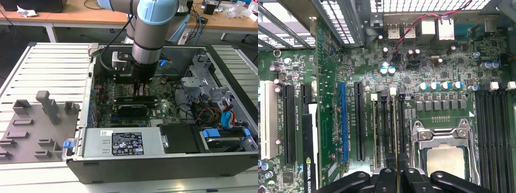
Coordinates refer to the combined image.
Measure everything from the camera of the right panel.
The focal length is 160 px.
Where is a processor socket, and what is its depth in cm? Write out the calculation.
Position in the image: (445, 157)
Edges: (427, 161), (464, 161)
Span in the image = 464 − 427 = 37 px
Actual span ≈ 4.3 cm
Depth = focal length × actual span / span in the image = 160 × 4.3 / 37 = 18.6 cm
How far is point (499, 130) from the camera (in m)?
0.190
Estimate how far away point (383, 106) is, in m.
0.187
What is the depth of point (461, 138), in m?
0.186
